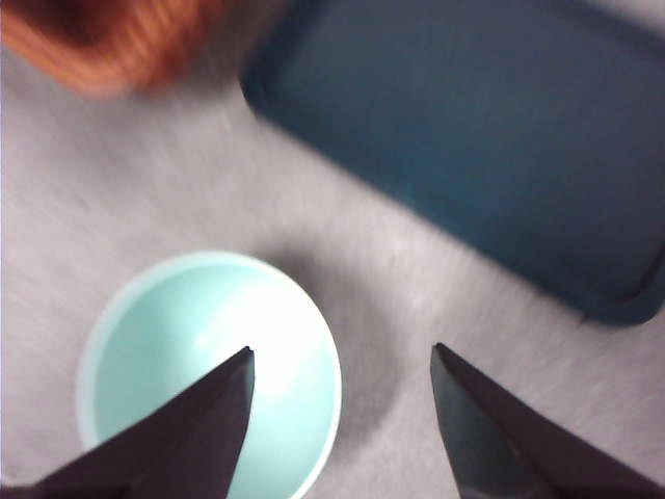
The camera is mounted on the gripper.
Input: Please tell me whether the spot at (136, 404) or the spot at (329, 254) is farther from the camera.
Output: the spot at (329, 254)
Input: Am I right that the spot at (486, 481) is closer to the camera than the spot at (602, 361), or not? Return a boolean.
Output: true
Input: Is the spot at (158, 412) or the spot at (376, 412) the nearer one?
Output: the spot at (158, 412)
Input: What's the z-distance of the spot at (352, 121) from the camera? In centimetres, please.
Output: 28.1 cm
